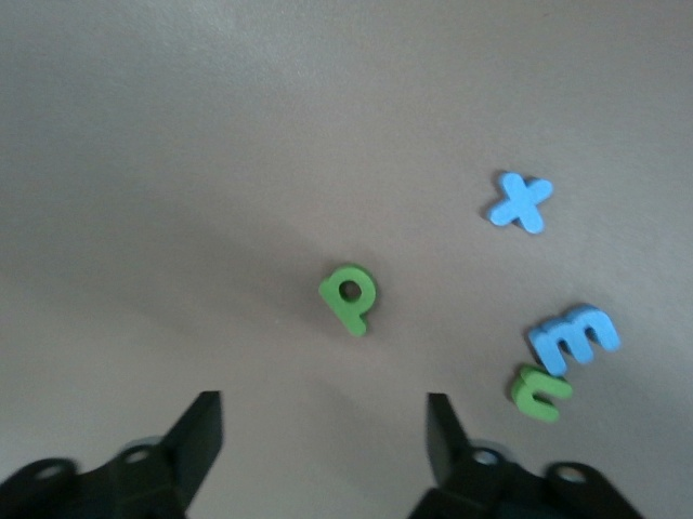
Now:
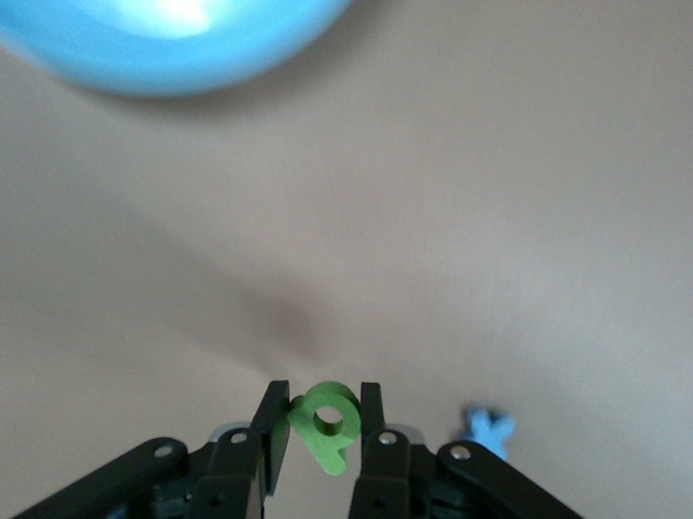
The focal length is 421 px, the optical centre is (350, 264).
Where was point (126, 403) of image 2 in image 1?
[145, 180]
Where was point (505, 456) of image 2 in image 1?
[537, 234]
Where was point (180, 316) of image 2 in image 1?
[191, 81]
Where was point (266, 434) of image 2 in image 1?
on the gripper
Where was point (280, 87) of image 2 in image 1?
out of view
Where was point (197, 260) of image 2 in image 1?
[205, 16]
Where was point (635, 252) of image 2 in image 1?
out of view
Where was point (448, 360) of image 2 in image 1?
[473, 122]
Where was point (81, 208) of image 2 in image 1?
out of view
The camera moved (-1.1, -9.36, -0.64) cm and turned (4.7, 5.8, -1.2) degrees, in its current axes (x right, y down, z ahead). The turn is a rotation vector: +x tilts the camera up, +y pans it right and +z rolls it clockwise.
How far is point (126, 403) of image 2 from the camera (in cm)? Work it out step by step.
Match in image 1: (145, 180)
Lens distortion: small
Without the rotation = (145, 180) rotated by (-4.7, -5.8, 1.2) degrees = (94, 207)
Shift in y = 207 - 403 = -196 px
Pixels from centre = 207 - 264 = -57 px
Depth = (focal length · move down - pixels from centre · move ahead) / shift = (421 · (-9.36) - (-57) · (-0.64)) / (-196) = (-3940.56 - 36.48) / (-196) = -3977.04 / (-196) = 20.3 cm
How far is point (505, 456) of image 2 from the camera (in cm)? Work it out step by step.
Match in image 1: (537, 234)
Lens distortion: small
Without the rotation = (537, 234) rotated by (-4.7, -5.8, 1.2) degrees = (488, 272)
Shift in y = 272 - 456 = -184 px
Pixels from centre = 272 - 264 = 8 px
Depth = (focal length · move down - pixels from centre · move ahead) / shift = (421 · (-9.36) - 8 · (-0.64)) / (-184) = (-3940.56 - (-5.12)) / (-184) = -3935.44 / (-184) = 21.4 cm
